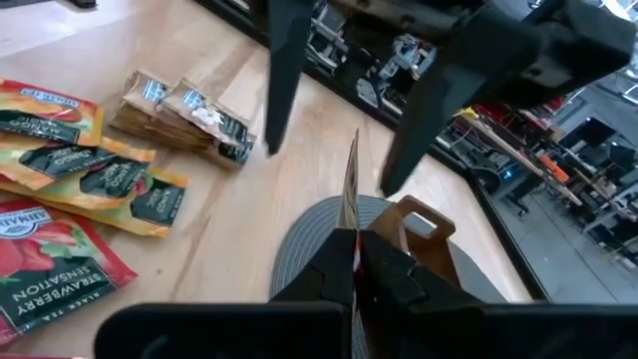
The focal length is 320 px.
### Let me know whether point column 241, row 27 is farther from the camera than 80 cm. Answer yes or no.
no

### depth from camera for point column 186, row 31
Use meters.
About 0.448 m.

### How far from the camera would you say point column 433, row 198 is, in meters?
About 0.543 m.

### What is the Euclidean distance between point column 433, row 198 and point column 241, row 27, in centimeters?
I'd say 44.5 cm.

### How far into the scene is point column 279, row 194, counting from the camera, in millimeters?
The depth is 317 mm.

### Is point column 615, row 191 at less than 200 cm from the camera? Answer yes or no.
no

